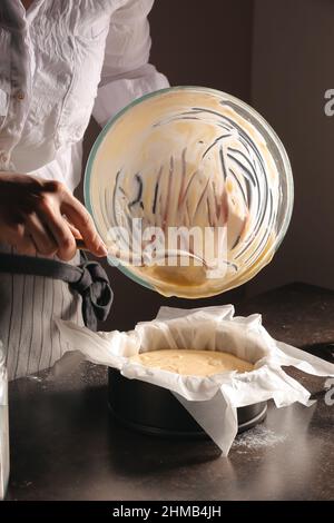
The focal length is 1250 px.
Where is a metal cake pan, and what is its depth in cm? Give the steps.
Pixel: (164, 410)
Edges: (108, 400), (262, 421)
Span in pixels = √((262 − 108)² + (421 − 400)²) = 155 px
Actual span ≈ 18.6 cm
Distance from the camera = focal length × actual span ÷ span in pixels = 1250 × 18.6 ÷ 155 = 150.0 cm
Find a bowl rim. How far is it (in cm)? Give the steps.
Pixel: (206, 90)
Edges: (84, 175), (286, 153)
Span in pixels = √((286 − 84)² + (175 − 153)²) = 203 px
Actual span ≈ 24.6 cm
Distance from the camera = focal length × actual span ÷ span in pixels = 1250 × 24.6 ÷ 203 = 151.5 cm
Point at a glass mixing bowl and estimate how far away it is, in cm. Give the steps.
Pixel: (189, 191)
Edges: (140, 98), (238, 283)
Span in pixels = √((238 − 140)² + (283 − 98)²) = 209 px
Actual span ≈ 25.0 cm
Distance from the camera = focal length × actual span ÷ span in pixels = 1250 × 25.0 ÷ 209 = 149.5 cm
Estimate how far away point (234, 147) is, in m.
1.509
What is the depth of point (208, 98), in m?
1.505
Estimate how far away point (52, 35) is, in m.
1.674
